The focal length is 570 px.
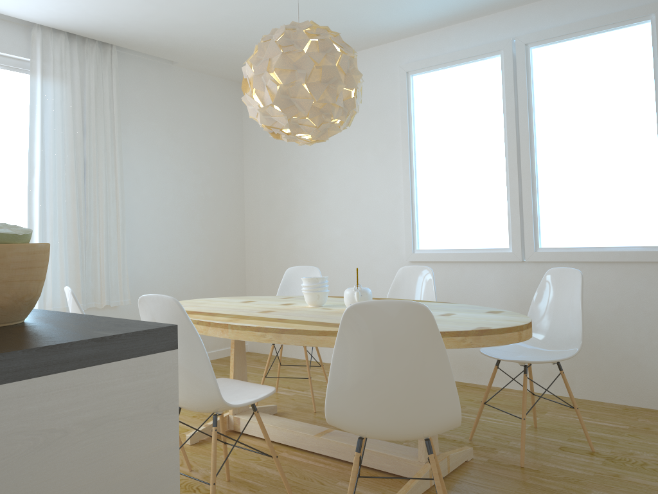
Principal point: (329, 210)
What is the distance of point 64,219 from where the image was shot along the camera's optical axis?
13.7 ft

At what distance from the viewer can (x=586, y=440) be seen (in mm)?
2971

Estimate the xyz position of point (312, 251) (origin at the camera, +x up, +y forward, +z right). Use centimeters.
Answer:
(-36, 518, -15)

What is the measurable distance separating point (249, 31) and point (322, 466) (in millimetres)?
3128

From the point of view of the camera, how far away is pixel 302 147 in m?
5.28

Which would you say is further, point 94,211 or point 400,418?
point 94,211

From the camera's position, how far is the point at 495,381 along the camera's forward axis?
409 centimetres

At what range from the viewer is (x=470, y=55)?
4214 mm

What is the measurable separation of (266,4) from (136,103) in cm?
161

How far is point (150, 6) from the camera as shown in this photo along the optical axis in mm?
3872

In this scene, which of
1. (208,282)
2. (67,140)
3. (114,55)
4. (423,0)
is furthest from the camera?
(208,282)

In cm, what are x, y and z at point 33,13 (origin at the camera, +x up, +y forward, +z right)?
(136, 393, -204)

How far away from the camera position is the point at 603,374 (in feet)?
12.0

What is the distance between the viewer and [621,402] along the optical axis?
358cm

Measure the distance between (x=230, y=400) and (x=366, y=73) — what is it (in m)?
3.28

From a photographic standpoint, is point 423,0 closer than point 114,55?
Yes

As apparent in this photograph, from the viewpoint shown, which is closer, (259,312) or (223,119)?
(259,312)

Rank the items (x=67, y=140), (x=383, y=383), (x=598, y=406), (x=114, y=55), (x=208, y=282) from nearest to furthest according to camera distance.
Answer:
1. (x=383, y=383)
2. (x=598, y=406)
3. (x=67, y=140)
4. (x=114, y=55)
5. (x=208, y=282)

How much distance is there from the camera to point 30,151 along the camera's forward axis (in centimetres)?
410

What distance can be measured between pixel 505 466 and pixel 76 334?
2.39m

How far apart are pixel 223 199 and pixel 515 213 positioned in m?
2.80

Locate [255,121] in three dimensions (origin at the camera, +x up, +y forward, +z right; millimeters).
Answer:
(889, 5673, -734)

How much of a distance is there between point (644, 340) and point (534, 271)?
2.55 feet
